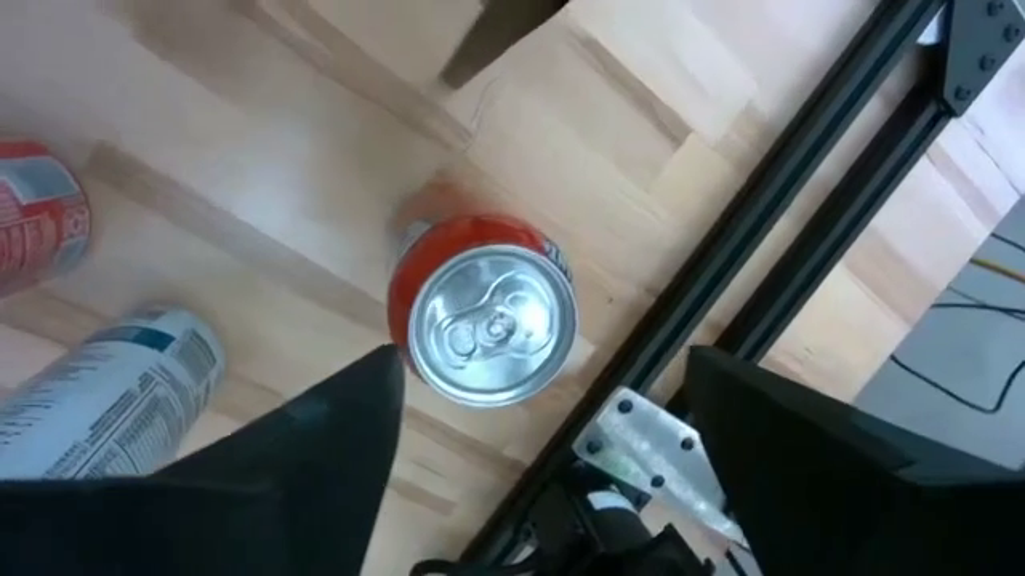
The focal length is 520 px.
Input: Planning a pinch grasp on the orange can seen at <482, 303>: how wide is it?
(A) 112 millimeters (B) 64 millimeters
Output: B
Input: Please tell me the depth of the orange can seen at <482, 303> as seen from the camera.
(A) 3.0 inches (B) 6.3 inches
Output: B
